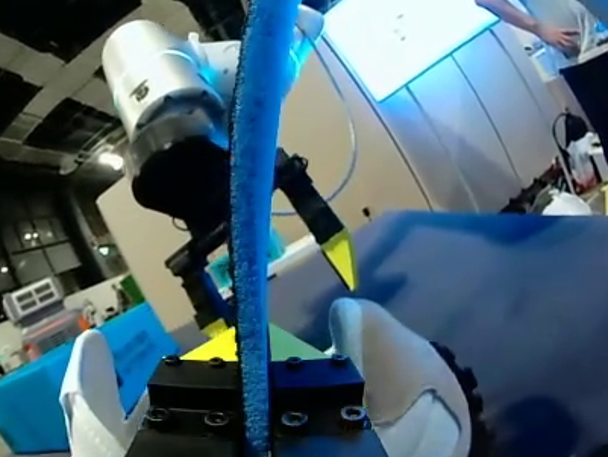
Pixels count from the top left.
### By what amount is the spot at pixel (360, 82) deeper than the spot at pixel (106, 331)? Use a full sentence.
Depth-wise, the spot at pixel (360, 82) exceeds the spot at pixel (106, 331) by 1.48 m.

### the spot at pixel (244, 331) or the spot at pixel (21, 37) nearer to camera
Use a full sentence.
Checking the spot at pixel (244, 331) against the spot at pixel (21, 37), the one with less depth is the spot at pixel (244, 331).

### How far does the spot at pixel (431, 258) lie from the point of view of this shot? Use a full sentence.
The distance between the lens and the spot at pixel (431, 258) is 0.43 m.

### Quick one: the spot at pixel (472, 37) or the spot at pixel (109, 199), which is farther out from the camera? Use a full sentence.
Of the spot at pixel (109, 199) and the spot at pixel (472, 37), the one with the larger depth is the spot at pixel (109, 199).

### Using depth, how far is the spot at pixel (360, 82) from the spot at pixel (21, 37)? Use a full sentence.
The real-world distance between the spot at pixel (360, 82) and the spot at pixel (21, 37) is approximately 5.05 m.

